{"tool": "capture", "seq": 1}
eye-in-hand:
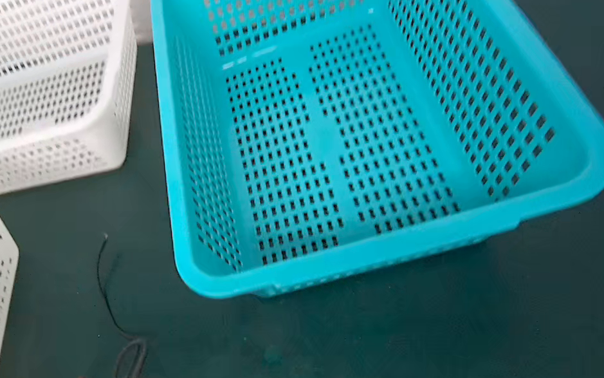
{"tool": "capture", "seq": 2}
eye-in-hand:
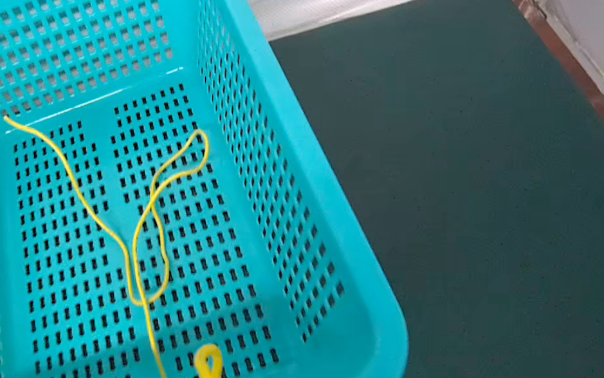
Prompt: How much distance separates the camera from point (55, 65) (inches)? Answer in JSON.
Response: {"value_in": 13.9}

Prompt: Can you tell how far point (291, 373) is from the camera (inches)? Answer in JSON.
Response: {"value_in": 10.5}

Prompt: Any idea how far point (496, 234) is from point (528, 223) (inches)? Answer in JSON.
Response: {"value_in": 0.9}

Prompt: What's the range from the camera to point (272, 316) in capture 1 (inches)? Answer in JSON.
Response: {"value_in": 14.2}

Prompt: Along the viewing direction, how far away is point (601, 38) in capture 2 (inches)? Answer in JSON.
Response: {"value_in": 18.4}

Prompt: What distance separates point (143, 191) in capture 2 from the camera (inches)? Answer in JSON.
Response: {"value_in": 13.2}

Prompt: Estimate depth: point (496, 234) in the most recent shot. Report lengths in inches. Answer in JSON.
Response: {"value_in": 13.2}

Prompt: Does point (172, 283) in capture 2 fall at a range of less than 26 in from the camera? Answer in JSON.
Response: {"value": true}

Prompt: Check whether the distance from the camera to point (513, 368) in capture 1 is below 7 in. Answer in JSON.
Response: {"value": false}

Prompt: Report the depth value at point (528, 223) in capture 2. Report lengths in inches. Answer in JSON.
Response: {"value_in": 13.4}

